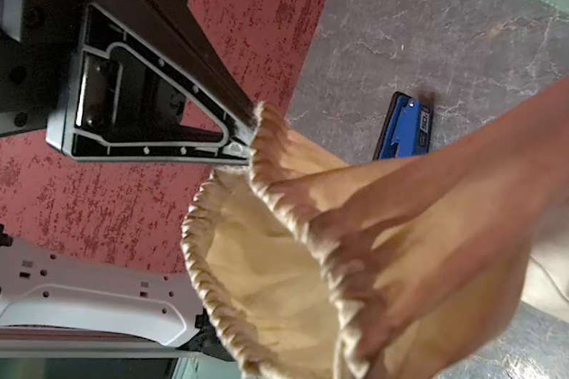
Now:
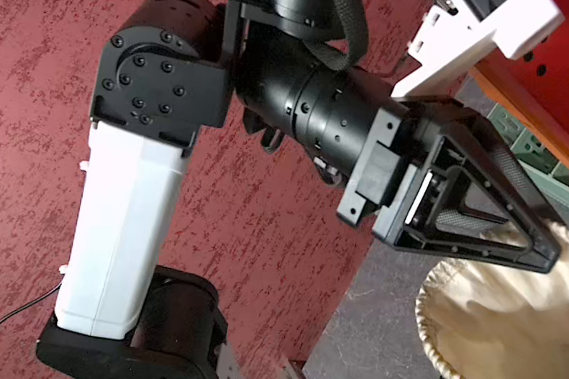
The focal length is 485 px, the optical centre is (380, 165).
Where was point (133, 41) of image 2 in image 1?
moved
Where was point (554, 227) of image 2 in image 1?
moved
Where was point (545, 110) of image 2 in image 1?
out of view
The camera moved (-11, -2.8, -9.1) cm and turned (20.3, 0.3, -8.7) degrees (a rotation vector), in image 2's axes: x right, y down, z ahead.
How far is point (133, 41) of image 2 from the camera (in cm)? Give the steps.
Match in image 1: it moved, so can't triangulate
Estimated depth ≈ 25.3 cm
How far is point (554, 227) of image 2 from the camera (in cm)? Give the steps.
Match in image 1: it moved, so can't triangulate
Estimated depth ≈ 25.8 cm
